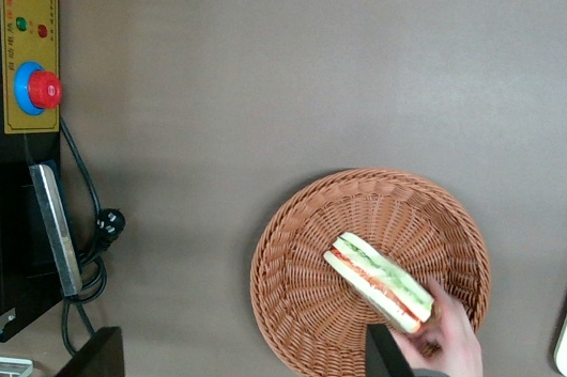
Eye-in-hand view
Operator: Now find how far the sandwich at (380, 281) is from the basket at (304, 295). Tell me briefly.
Robot: They're about 12.2 cm apart.
Operator: Planning a pinch grasp on the sandwich at (380, 281): how wide is it? Tell me briefly.
Robot: 5.6 cm, roughly.
Operator: how long the sandwich at (380, 281) is? Tell me briefly.
Robot: Somewhere around 14.2 cm.
